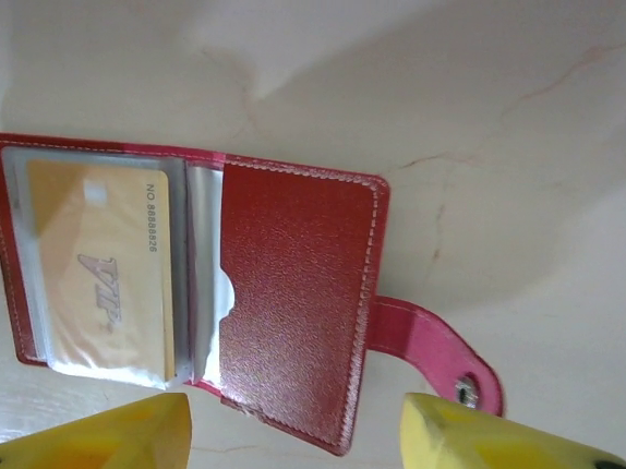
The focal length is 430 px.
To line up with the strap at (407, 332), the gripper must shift right.
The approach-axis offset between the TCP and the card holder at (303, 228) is 6.6 centimeters.
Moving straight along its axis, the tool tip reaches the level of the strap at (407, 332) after 5.6 centimeters.
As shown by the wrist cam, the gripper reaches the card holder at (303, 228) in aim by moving up.
